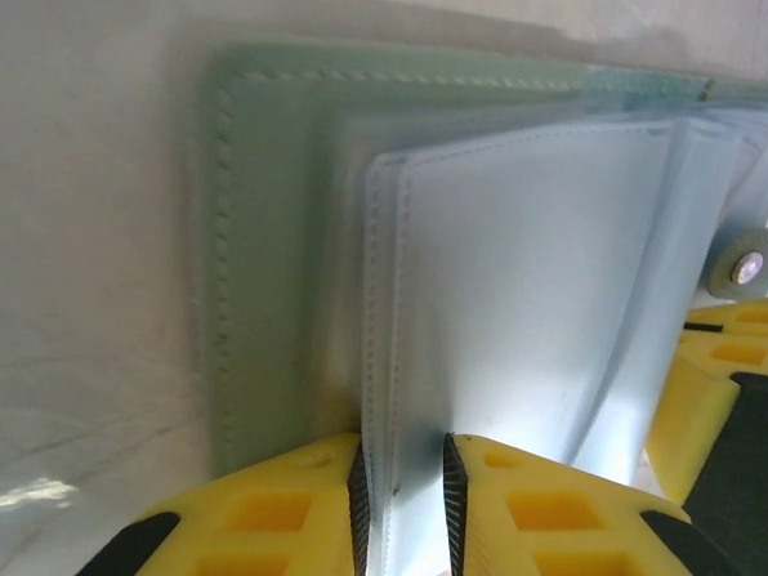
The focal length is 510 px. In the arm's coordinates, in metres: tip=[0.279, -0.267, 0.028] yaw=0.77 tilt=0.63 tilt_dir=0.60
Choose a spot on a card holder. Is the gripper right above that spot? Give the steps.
Card holder: at (264, 280)
Where the gripper would land: (404, 454)
Error right in the image ≈ -0.018 m
Error up in the image ≈ 0.041 m
Image right, in the arm's axes = (cos(yaw), sin(yaw)) = (cos(0.77), sin(0.77)) = (0.718, 0.696)
Image up, in the arm's axes = (-sin(yaw), cos(yaw)) = (-0.696, 0.718)
Move = error right × image right + error up × image up = -0.018 × (0.718, 0.696) + 0.041 × (-0.696, 0.718) = (-0.041, 0.017) m
Target = tip + move = (0.279, -0.267) + (-0.041, 0.017) = (0.238, -0.250) m
Length of the move = √((-0.041)² + 0.017²) = 0.044 m
Lined up (within 0.02 m)? 0.044 ≥ 0.02, so no
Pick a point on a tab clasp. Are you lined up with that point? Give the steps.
Tab clasp: at (751, 264)
Where the gripper would land: (404, 454)
Error right in the image ≈ 0.109 m
Error up in the image ≈ 0.007 m
Image right, in the arm's axes = (cos(yaw), sin(yaw)) = (cos(0.77), sin(0.77)) = (0.718, 0.696)
Image up, in the arm's axes = (-sin(yaw), cos(yaw)) = (-0.696, 0.718)
Move = error right × image right + error up × image up = 0.109 × (0.718, 0.696) + 0.007 × (-0.696, 0.718) = (0.073, 0.081) m
Target = tip + move = (0.279, -0.267) + (0.073, 0.081) = (0.352, -0.186) m
Length of the move = √(0.073² + 0.081²) = 0.109 m
Lined up (within 0.02 m)? 0.109 ≥ 0.02, so no
